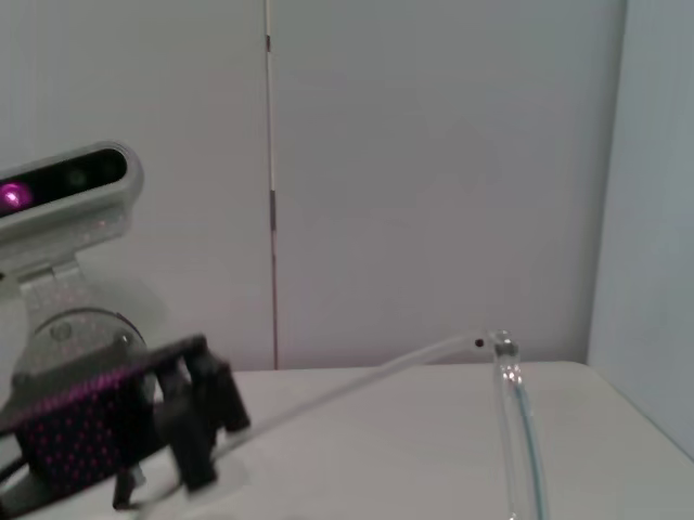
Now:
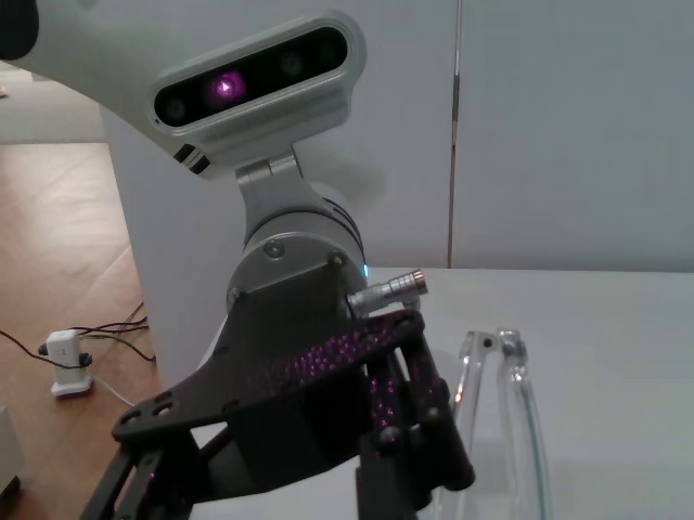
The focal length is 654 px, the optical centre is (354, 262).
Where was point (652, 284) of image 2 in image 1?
[454, 375]
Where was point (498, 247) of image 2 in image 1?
[319, 348]
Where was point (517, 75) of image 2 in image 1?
[326, 192]
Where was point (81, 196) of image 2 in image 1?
out of view
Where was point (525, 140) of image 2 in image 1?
[337, 249]
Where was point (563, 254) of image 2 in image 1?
[378, 351]
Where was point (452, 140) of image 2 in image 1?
[271, 249]
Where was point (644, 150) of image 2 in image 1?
[437, 257]
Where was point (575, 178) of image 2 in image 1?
[382, 282]
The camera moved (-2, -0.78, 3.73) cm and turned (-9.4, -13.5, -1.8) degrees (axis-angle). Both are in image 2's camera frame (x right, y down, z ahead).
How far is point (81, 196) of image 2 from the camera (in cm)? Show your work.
Match in image 1: out of view, so can't triangulate
Estimated depth ≈ 325.3 cm
